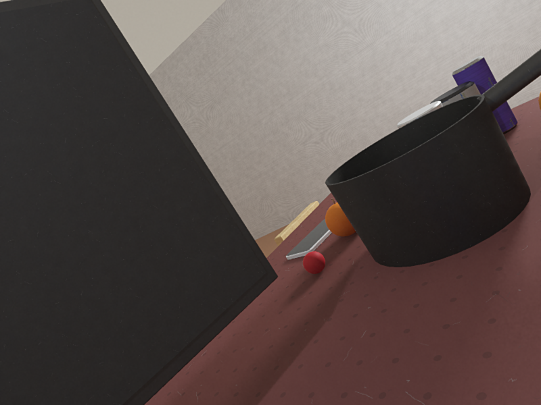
### Between the ball located at (x=314, y=262) and the point at (x=459, y=204), what's closest to the camera? Tell me briefly.
Should be the point at (x=459, y=204).

### depth from camera for the phone located at (x=310, y=241)
(Unit: cm) Tell me briefly.
Roughly 69.2 cm from the viewpoint.

### At what distance from the camera does the point at (x=113, y=177) appear? (Unit: cm) Tell me briefly.
30.7 cm.

### is the point at (x=28, y=376) more distant from the lens than the pot located at (x=437, y=179)
Reply YES or NO.
NO.

### What's the distance from my viewpoint to the point at (x=131, y=341)? (Unit: cm) Tell me briefly.
28.5 cm from the camera.

### what depth is the point at (x=437, y=127) at
(Unit: cm) Tell me briefly.
52.0 cm, roughly.

### Tell me how far into the scene the point at (x=206, y=309) sits, measured from the camera. (Unit: cm) Tell me briefly.
Maybe 32.3 cm.

### Is the separation between the point at (x=118, y=178) and the camera under 10 cm? Reply YES or NO.
NO.

